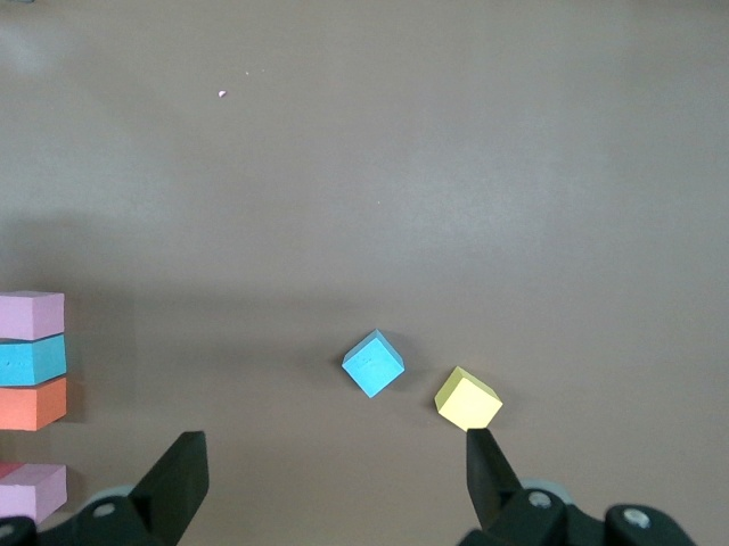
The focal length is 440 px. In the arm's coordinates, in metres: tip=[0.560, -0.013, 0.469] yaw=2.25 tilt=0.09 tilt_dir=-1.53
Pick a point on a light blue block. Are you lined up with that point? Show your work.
Light blue block: pixel (373, 363)
Where the gripper would land: (379, 295)
Offset right in the image ≈ -0.008 m
Offset up in the image ≈ -0.085 m
Image right, in the arm's axes = (cos(yaw), sin(yaw)) = (cos(2.25), sin(2.25)) = (-0.628, 0.778)
Image up, in the arm's axes = (-sin(yaw), cos(yaw)) = (-0.778, -0.628)
Move = offset right * image right + offset up * image up = -0.008 * (-0.628, 0.778) + (-0.085) * (-0.778, -0.628) = (0.071, 0.047) m
New position = tip + move = (0.560, -0.013) + (0.071, 0.047) = (0.631, 0.034) m
Distance to move = sqrt(0.071^2 + 0.047^2) = 0.085 m
Lined up (within 0.02 m)? 0.085 >= 0.02, so no
